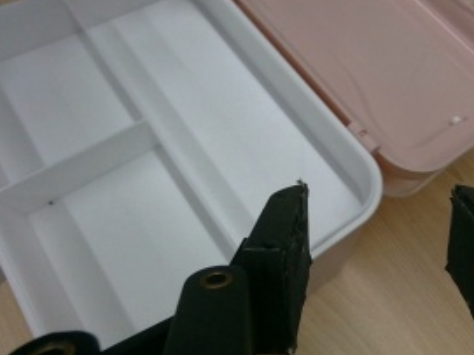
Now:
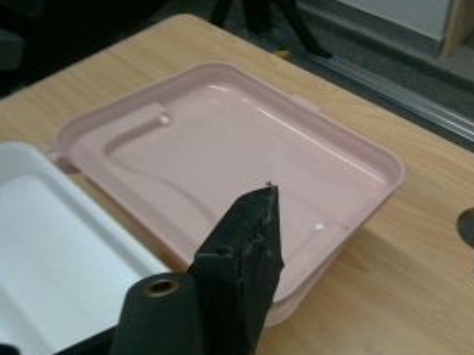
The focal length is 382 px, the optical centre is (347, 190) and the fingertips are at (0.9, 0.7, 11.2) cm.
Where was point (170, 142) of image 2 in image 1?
[314, 0]
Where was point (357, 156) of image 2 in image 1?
out of view
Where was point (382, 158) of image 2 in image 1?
out of view
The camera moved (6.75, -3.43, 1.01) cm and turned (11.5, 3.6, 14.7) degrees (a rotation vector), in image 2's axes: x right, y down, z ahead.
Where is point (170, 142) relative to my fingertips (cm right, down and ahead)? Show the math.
In image 1: (314, 0)
Lens distortion: small
With the camera's turn undone = (314, 0) rotated by (-11.5, -3.6, -14.7) degrees = (258, 102)
Parallax in x = 258 - 170 = 88 px
Pixels from centre = 258 - 347 = -89 px
Depth = (focal length * move right - pixels from centre * move ahead) / parallax = (382 * 6.75 - (-89) * 1.01) / 88 = (2578.5 - (-89.89)) / 88 = 2668.39 / 88 = 30.3 cm
Right of the camera = (x - centre x) * depth / focal length = (170 - 347) * 30.3 / 382 = -14.0 cm
Down from the camera = (y - centre y) * depth / focal length = (142 - 190) * 30.3 / 382 = -3.8 cm
From the fingertips = (right, down, depth) - fingertips = (-14.0, -3.8, 30.3) - (0.9, 0.7, 11.2) = (-14.9, -4.5, 19.1) cm
If I closed now, would that point be between the fingertips? no
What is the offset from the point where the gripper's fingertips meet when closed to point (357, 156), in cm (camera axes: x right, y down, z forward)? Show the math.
In image 1: out of view, so can't triangulate
Estimated depth ≈ 29.5 cm
Right of the camera = (x - centre x) * depth / focal length = (357 - 347) * 29.5 / 382 = 0.8 cm
Down from the camera = (y - centre y) * depth / focal length = (156 - 190) * 29.5 / 382 = -2.6 cm
From the fingertips = (right, down, depth) - fingertips = (0.8, -2.6, 29.5) - (0.9, 0.7, 11.2) = (-0.1, -3.3, 18.3) cm
If I closed now, would that point be between the fingertips? no
